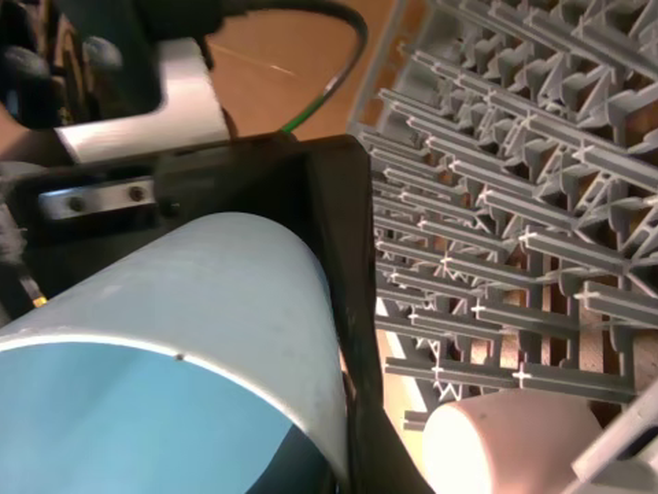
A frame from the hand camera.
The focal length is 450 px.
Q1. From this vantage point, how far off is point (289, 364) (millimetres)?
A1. 76 mm

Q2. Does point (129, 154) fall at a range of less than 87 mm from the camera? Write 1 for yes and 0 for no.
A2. 0

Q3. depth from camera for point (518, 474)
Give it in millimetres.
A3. 224 mm

